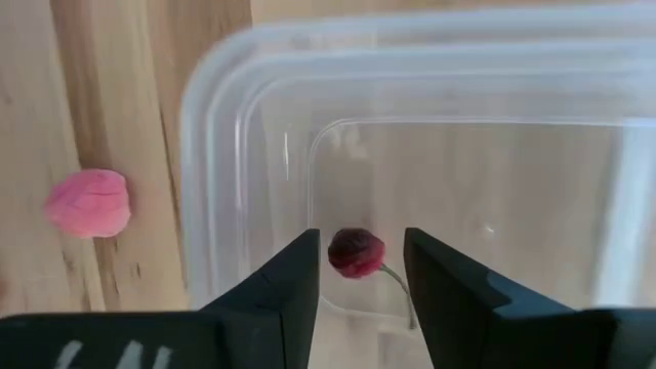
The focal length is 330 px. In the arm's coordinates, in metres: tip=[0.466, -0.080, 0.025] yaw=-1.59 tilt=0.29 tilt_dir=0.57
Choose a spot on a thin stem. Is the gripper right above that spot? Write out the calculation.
Thin stem: at (385, 270)
Spot straight below the gripper: (366, 232)
Gap right in the picture ≈ 0.007 m
Gap up in the picture ≈ -0.017 m
Picture right, in the arm's axes = (cos(yaw), sin(yaw)) = (cos(-1.59), sin(-1.59)) = (-0.019, -1.000)
Picture up, in the arm's axes = (-sin(yaw), cos(yaw)) = (1.000, -0.019)
Move = gap right × picture right + gap up × picture up = 0.007 × (-0.019, -1.000) + (-0.017) × (1.000, -0.019) = (-0.017, -0.007) m
Target = tip + move = (0.466, -0.080) + (-0.017, -0.007) = (0.449, -0.087) m
Length of the move = √((-0.017)² + (-0.007)²) = 0.018 m
Lined up (within 0.02 m)? 0.018 < 0.02, so yes
